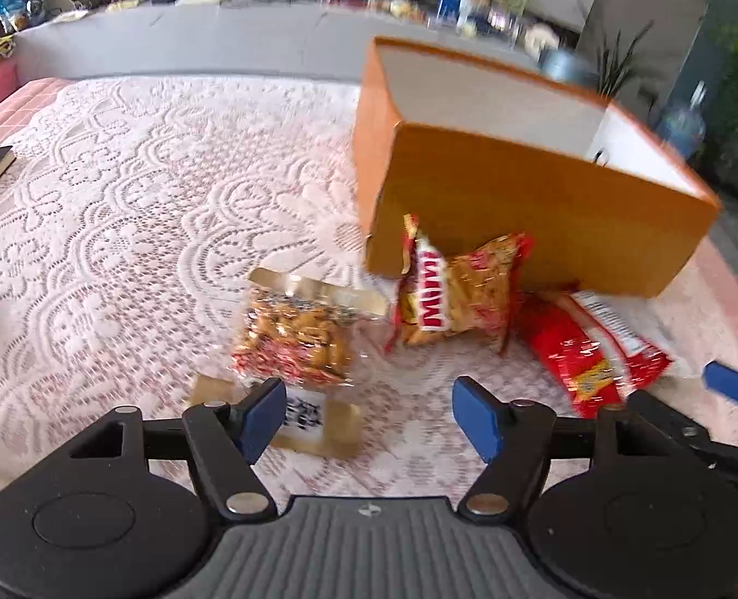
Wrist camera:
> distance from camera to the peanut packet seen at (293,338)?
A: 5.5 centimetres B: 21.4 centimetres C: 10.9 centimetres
B: 21.4 centimetres
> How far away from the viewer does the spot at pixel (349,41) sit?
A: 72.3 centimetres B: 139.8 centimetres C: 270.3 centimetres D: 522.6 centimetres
B: 139.8 centimetres
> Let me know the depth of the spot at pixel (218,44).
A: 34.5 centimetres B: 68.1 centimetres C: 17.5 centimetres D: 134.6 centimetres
D: 134.6 centimetres
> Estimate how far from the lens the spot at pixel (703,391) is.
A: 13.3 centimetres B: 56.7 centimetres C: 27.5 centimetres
C: 27.5 centimetres
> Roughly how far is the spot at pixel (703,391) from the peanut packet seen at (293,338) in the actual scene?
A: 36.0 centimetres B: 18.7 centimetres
A: 36.0 centimetres
